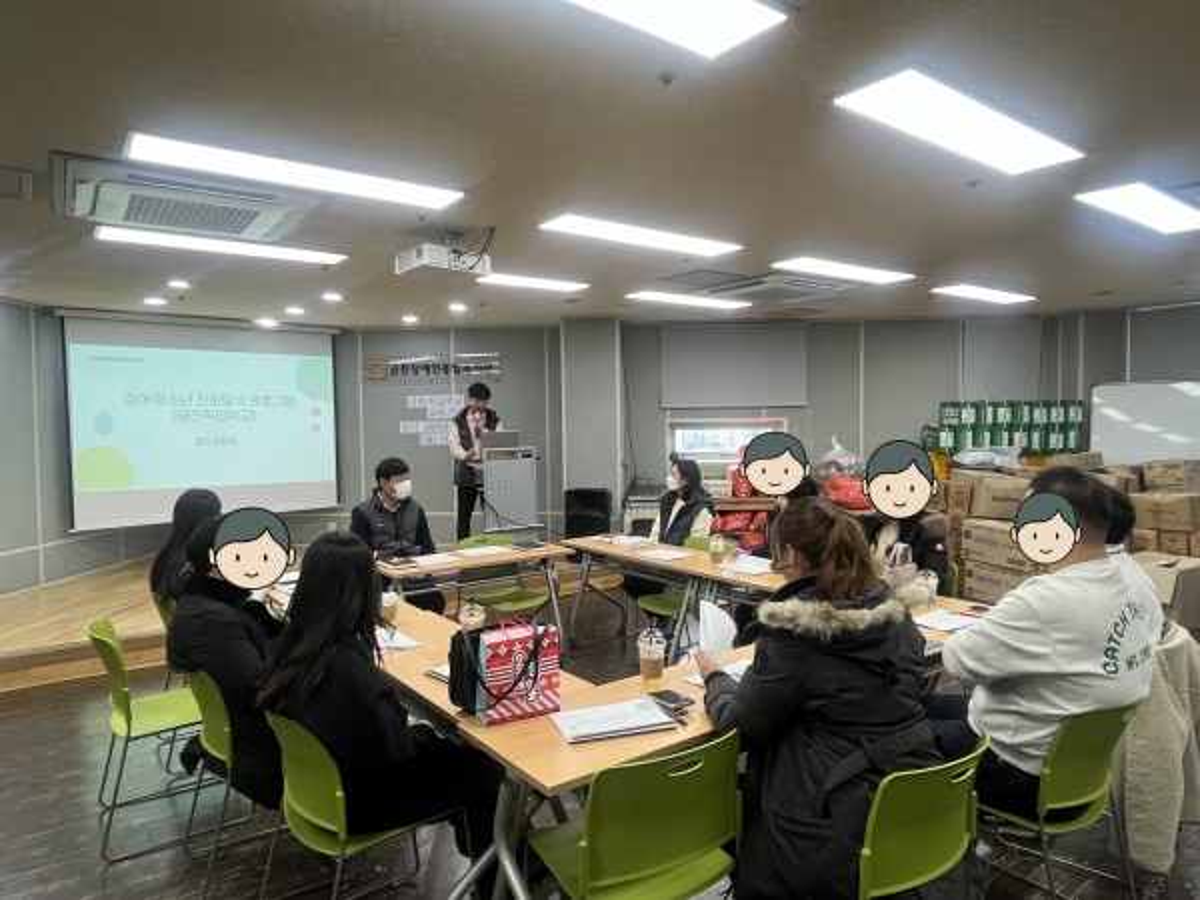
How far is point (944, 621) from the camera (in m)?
2.922
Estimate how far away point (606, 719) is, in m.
2.029
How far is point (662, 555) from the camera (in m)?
4.537
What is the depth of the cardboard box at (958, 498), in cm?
676.6
